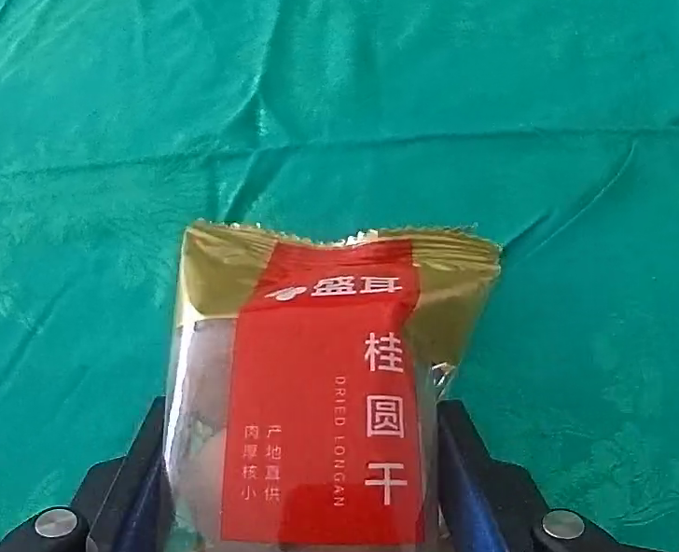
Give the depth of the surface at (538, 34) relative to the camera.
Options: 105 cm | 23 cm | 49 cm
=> 23 cm
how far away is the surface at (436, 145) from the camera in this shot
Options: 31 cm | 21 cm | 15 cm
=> 21 cm
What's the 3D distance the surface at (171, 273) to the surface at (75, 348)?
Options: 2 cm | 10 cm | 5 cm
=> 5 cm
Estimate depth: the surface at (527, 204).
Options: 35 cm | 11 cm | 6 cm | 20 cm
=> 20 cm
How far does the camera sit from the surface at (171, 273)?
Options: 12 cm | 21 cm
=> 21 cm
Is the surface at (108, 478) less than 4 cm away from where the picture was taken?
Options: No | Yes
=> No
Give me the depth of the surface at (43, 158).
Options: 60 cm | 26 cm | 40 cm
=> 26 cm
